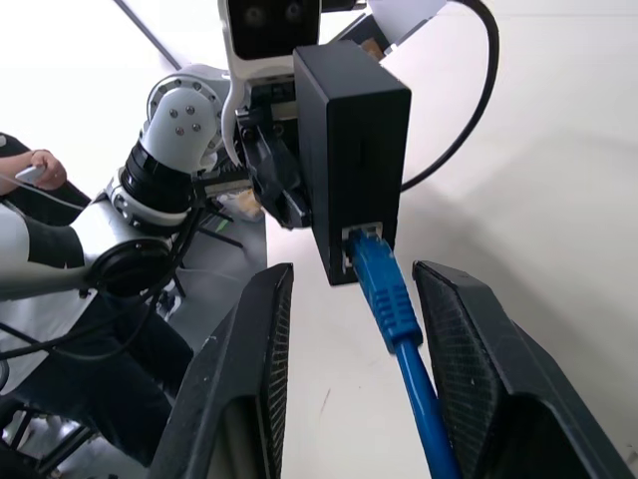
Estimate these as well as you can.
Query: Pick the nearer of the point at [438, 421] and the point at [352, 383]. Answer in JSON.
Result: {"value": "point at [438, 421]"}
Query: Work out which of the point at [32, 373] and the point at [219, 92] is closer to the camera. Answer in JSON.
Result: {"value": "point at [219, 92]"}
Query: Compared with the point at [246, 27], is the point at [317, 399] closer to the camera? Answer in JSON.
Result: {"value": false}
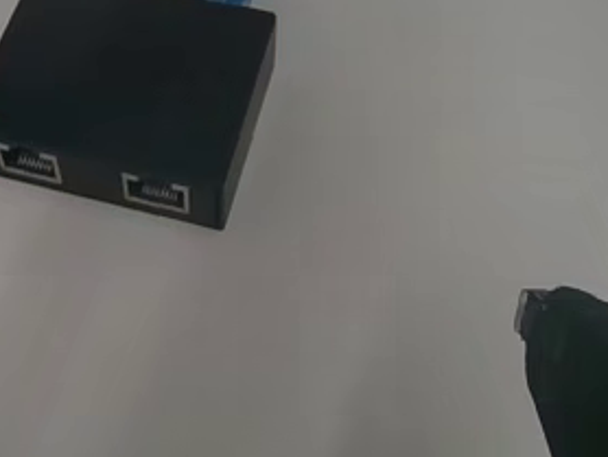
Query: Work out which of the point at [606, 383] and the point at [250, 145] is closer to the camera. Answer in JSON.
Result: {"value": "point at [606, 383]"}
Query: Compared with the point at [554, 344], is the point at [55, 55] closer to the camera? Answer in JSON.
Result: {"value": false}
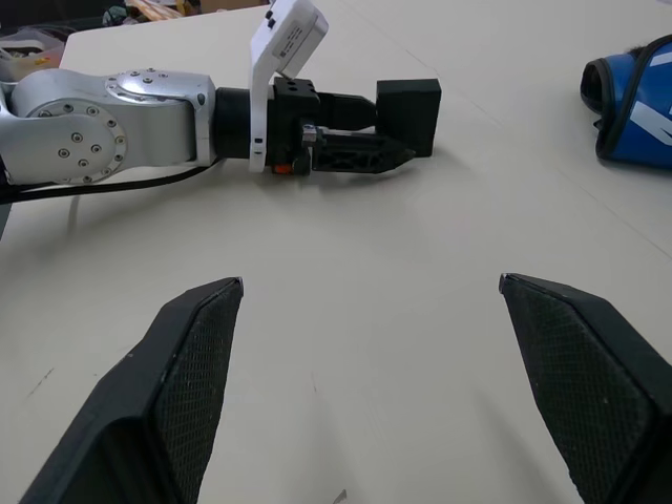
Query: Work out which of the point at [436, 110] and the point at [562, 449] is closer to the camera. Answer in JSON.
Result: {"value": "point at [562, 449]"}
